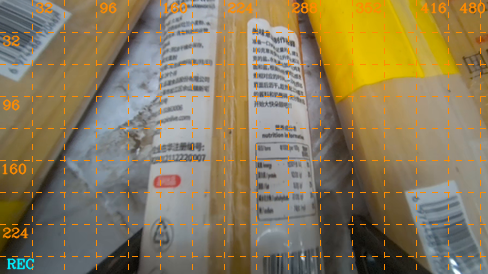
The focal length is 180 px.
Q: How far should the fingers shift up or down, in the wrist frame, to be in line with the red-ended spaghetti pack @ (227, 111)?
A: Around 0.055 m up, I think.
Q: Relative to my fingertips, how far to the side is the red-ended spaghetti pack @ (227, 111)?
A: Just about 0.013 m left.
